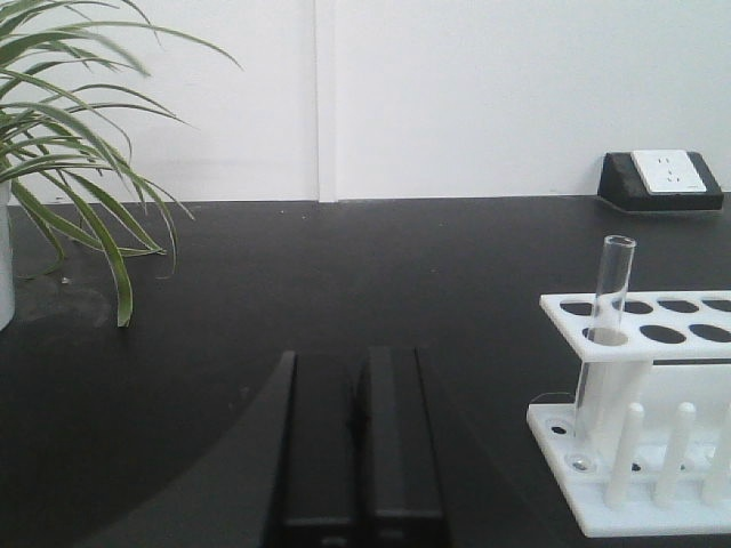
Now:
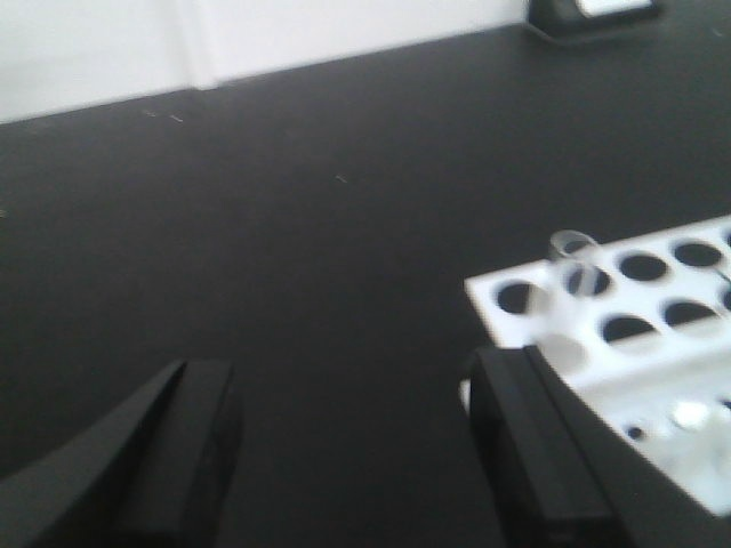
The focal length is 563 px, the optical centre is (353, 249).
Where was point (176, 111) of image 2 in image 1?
[302, 212]
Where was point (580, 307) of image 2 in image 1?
[627, 318]
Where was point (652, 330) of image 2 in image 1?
[683, 337]
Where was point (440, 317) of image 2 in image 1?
[509, 364]
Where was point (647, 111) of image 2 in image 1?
[701, 264]
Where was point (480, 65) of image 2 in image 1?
[556, 217]
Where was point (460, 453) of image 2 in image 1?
[520, 449]
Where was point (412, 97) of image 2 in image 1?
[496, 229]
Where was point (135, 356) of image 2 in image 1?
[258, 349]
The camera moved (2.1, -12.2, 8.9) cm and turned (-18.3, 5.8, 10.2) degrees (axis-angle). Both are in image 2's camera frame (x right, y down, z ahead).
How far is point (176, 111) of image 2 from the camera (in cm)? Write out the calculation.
Same point in image 1: (302, 212)
Lens distortion: small
Corrected for the turn = (302, 212) rotated by (18.3, -5.8, -10.2) degrees = (214, 36)
Disparity in y = 36 − 111 = -75 px
Pixels from centre = 36 − 249 = -213 px
Depth = (focal length × move down − pixels from centre × move ahead) / disparity = (563 × (-12.2) − (-213) × 8.9) / (-75) = (-6868.6 − (-1895.7)) / (-75) = -4972.9 / (-75) = 66.3 cm
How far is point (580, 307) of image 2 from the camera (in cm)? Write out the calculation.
Same point in image 1: (627, 318)
Lens distortion: small
Corrected for the turn = (627, 318) rotated by (18.3, -5.8, -10.2) degrees = (557, 94)
Disparity in y = 94 − 307 = -213 px
Pixels from centre = 94 − 249 = -155 px
Depth = (focal length × move down − pixels from centre × move ahead) / disparity = (563 × (-12.2) − (-155) × 8.9) / (-213) = (-6868.6 − (-1379.5)) / (-213) = -5489.1 / (-213) = 25.8 cm
